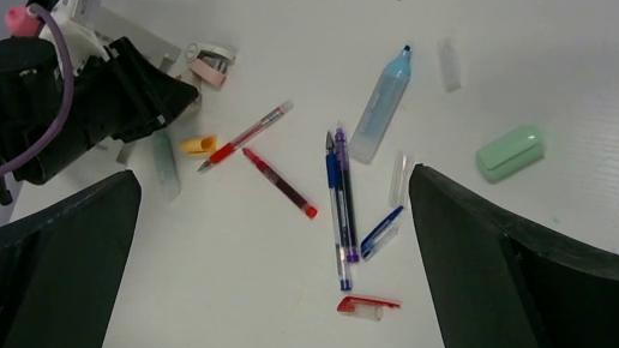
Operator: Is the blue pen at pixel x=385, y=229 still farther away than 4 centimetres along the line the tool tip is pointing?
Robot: Yes.
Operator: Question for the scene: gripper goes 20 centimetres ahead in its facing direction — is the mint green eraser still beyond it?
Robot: No.
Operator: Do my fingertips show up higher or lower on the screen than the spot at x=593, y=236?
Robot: Higher.
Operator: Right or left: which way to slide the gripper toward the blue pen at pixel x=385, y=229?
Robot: Right.
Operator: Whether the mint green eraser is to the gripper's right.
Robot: Yes.
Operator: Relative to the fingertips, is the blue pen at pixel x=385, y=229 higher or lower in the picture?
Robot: Lower.
